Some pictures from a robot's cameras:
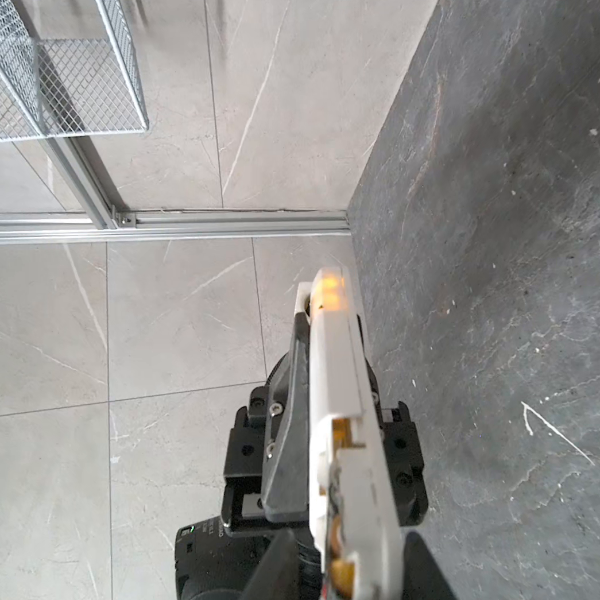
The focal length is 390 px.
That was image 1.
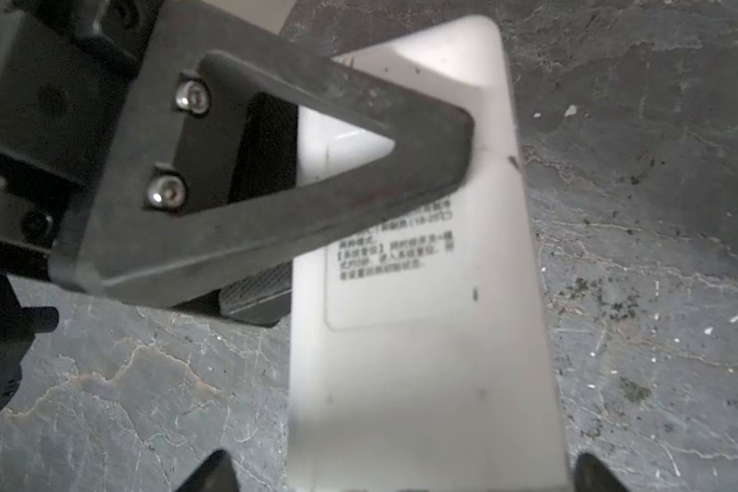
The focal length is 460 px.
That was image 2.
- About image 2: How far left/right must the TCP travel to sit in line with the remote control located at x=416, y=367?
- 0.003 m right
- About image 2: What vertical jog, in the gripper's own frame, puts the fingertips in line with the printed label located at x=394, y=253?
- 0.038 m up
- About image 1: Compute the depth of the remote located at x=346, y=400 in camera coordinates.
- Around 0.098 m
